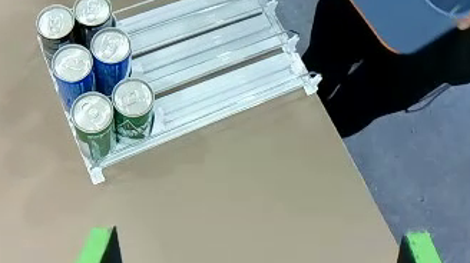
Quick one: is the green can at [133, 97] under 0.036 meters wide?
no
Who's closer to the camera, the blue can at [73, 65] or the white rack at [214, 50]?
It looks like the blue can is nearer.
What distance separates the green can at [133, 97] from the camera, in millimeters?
Roughly 617 millimeters.
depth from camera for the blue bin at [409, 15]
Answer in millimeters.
I'd estimate 578 millimeters.
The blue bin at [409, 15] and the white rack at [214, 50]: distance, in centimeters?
Looks like 33.9 centimeters.
